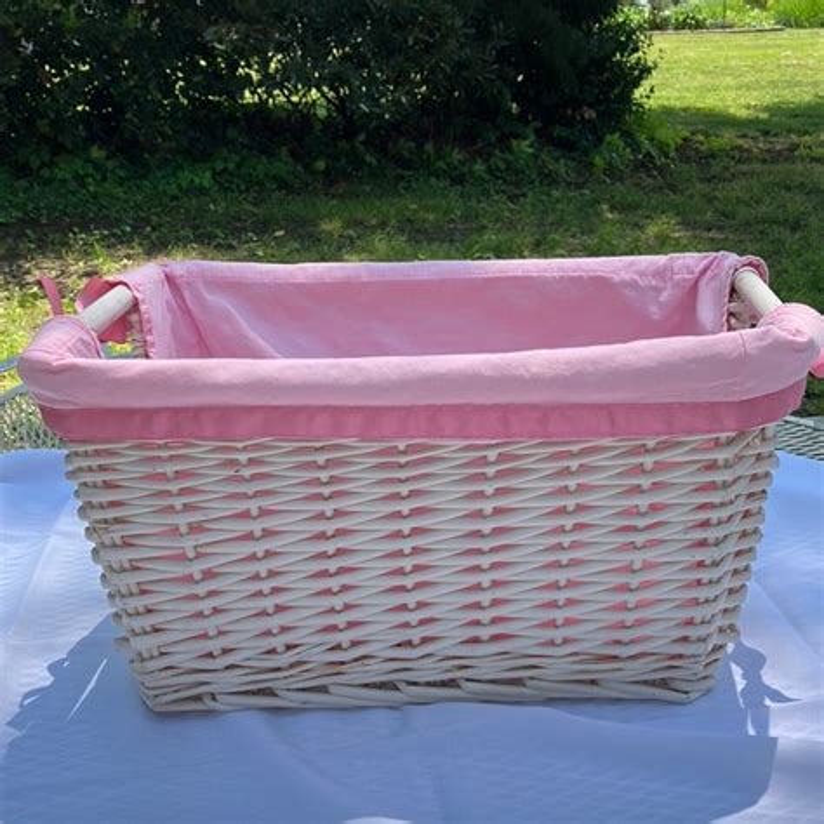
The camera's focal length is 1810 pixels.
From the lens, the pink fabric liner seen at x=423, y=423 is about 39 inches away.
In the depth comparison of the white wicker basket seen at x=423, y=565 and the spot at x=618, y=306, the closer one is the white wicker basket seen at x=423, y=565.
The white wicker basket seen at x=423, y=565 lies at a distance from the pink fabric liner seen at x=423, y=423 of about 4 inches.
Seen from the camera, the basket's left handle seen at x=108, y=308 lies at a depth of 47 inches.
Looking through the camera, the basket base is about 43 inches away.
The camera sees the spot at x=77, y=697 at a depth of 45 inches.
